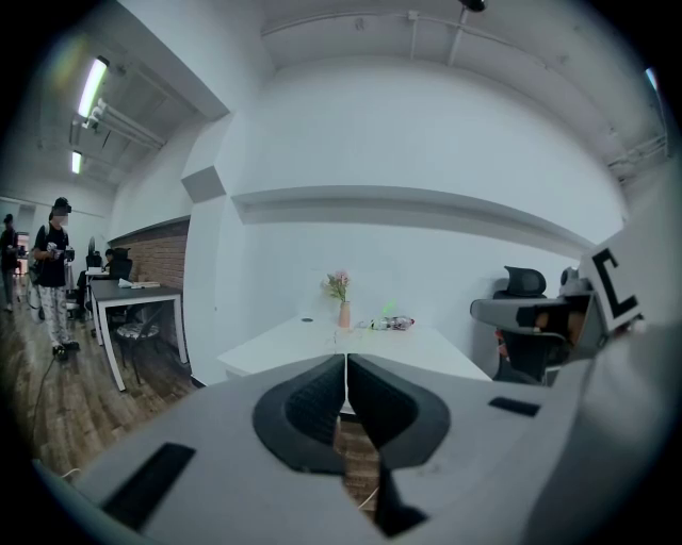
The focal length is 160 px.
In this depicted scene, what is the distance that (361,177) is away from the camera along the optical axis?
0.745m

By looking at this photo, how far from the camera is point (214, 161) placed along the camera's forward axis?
0.696 m

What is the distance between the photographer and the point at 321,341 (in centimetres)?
61.1

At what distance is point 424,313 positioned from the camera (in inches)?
32.88

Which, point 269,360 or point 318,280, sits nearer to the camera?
point 269,360

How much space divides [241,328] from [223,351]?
8.11 inches

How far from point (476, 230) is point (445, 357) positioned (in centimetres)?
78.2

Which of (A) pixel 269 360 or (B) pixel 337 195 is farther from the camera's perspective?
(B) pixel 337 195

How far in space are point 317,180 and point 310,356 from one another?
0.819 metres

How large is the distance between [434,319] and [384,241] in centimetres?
53.6

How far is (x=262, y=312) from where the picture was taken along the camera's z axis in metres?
0.981

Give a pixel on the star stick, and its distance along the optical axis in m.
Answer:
[387,309], 0.867 m

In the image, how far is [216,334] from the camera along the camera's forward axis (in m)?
0.830

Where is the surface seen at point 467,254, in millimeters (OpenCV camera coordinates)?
(731, -102, 804)

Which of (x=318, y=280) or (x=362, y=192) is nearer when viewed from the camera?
(x=362, y=192)

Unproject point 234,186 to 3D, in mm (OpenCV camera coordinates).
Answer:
(-705, -562, 865)

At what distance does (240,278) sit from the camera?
1.014 meters

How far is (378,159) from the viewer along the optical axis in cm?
73.3
